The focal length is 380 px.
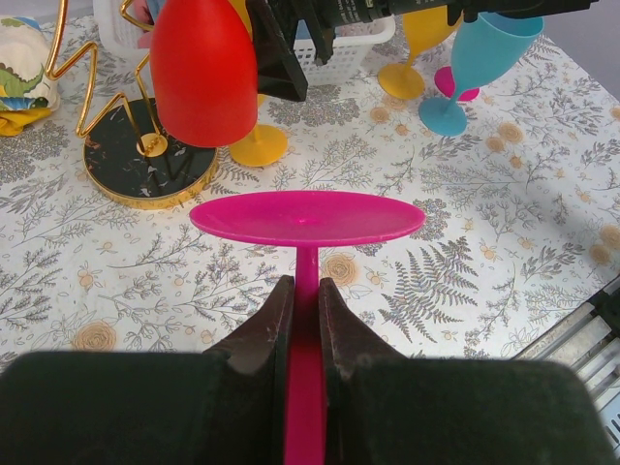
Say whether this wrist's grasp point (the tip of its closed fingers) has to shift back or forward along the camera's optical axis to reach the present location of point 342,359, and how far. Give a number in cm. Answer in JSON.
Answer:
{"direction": "back", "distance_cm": 7.8}

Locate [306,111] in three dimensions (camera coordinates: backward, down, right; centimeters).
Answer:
(-52.8, -17.6, -0.8)

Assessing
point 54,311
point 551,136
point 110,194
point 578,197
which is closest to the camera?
point 54,311

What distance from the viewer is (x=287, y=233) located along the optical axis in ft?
0.361

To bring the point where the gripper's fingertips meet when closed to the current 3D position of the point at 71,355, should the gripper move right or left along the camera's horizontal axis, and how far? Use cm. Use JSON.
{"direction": "left", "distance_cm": 1.9}

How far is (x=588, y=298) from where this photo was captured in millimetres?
462

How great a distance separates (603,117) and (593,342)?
0.394 metres

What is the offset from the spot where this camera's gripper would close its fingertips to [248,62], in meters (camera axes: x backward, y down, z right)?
(-0.120, -0.144, -0.042)

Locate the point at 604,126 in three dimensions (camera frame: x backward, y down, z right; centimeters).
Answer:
(-60.5, -18.0, 47.4)

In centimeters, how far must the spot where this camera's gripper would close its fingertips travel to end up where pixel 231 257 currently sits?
28.6

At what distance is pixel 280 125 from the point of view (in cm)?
51.2

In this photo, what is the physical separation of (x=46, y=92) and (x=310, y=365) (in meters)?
0.486

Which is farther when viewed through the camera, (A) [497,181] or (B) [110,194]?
(A) [497,181]

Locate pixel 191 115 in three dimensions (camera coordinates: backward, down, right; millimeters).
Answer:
(-279, -90, -90)

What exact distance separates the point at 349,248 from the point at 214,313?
6.64 inches

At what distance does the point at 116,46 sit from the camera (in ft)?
1.289

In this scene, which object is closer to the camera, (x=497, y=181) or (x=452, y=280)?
(x=452, y=280)

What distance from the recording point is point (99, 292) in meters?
0.385

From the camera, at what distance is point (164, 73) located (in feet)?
0.849

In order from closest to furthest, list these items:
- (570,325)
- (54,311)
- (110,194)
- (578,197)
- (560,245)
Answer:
(54,311)
(110,194)
(570,325)
(560,245)
(578,197)

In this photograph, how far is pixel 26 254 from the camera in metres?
0.391

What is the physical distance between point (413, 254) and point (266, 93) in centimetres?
24.8

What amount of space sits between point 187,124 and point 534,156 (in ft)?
1.650

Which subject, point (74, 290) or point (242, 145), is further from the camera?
point (242, 145)

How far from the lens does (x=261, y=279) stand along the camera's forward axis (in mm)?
415

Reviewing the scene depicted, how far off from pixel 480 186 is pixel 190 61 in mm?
413

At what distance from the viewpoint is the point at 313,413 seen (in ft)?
0.375
